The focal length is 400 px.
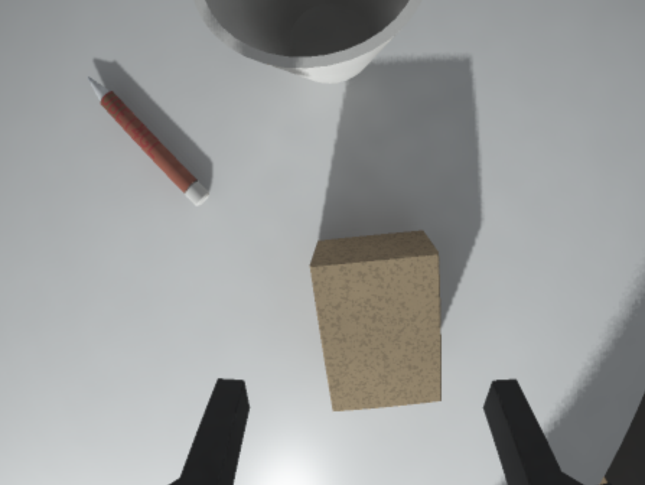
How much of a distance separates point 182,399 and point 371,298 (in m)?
0.163

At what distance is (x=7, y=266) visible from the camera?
0.784 feet

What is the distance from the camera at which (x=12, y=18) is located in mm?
192

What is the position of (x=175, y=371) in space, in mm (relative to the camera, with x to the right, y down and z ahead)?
(-99, 84, 247)

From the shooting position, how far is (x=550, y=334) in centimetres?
22.1

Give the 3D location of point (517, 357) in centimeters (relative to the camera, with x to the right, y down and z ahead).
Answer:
(12.2, 7.1, 22.7)

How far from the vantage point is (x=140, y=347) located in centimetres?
24.5

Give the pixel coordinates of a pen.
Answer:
(150, 145)

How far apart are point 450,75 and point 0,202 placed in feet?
0.993

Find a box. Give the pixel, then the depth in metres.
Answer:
(380, 319), 0.179 metres

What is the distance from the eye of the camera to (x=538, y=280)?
0.699 ft

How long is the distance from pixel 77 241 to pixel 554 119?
294 millimetres

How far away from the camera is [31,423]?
281 mm

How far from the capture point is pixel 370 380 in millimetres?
188

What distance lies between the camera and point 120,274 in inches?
9.13

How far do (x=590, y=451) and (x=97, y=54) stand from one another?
1.477ft
